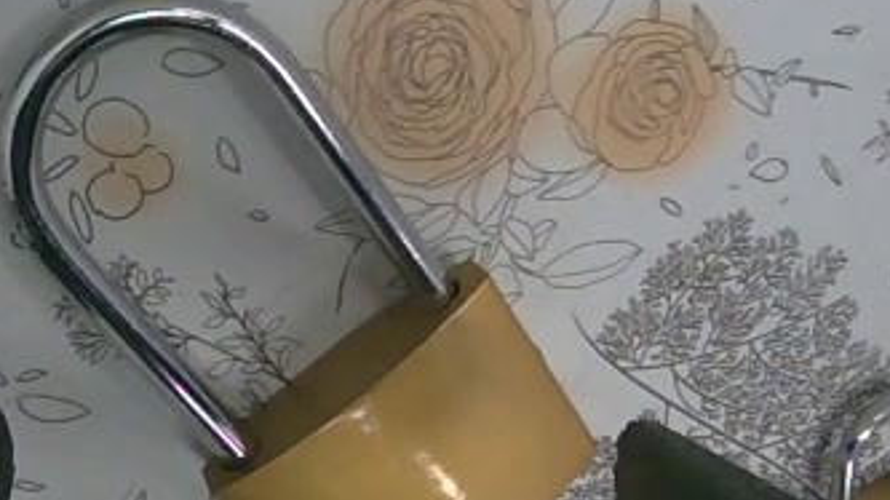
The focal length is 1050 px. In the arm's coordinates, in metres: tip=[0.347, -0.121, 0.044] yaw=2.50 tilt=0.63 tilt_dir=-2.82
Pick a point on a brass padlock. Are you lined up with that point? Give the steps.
Brass padlock: pixel (402, 461)
Where the gripper would land if lowered vertically: (246, 369)
Gap right in the picture ≈ 0.020 m
Gap up in the picture ≈ -0.011 m
Picture right, in the arm's axes = (cos(yaw), sin(yaw)) = (cos(2.50), sin(2.50)) = (-0.801, 0.598)
Picture up, in the arm's axes = (-sin(yaw), cos(yaw)) = (-0.598, -0.801)
Move = gap right · picture right + gap up · picture up = 0.020 · (-0.801, 0.598) + (-0.011) · (-0.598, -0.801) = (-0.009, 0.021) m
New position = tip + move = (0.347, -0.121) + (-0.009, 0.021) = (0.338, -0.100) m
Distance to move = √((-0.009)² + 0.021²) = 0.023 m
Lined up (within 0.02 m)? 0.023 ≥ 0.02, so no
